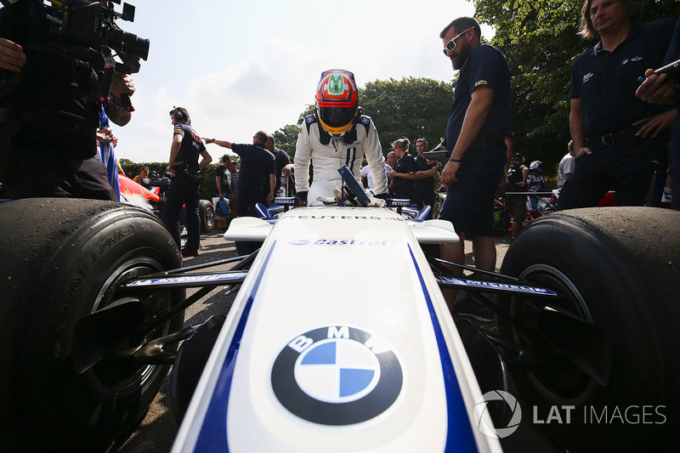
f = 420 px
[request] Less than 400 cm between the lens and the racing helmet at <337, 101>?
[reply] yes
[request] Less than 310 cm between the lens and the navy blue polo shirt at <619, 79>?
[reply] yes
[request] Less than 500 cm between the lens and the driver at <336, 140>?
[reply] yes
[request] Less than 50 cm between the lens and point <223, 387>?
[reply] no
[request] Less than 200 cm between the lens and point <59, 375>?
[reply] yes
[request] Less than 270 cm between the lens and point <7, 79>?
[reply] yes
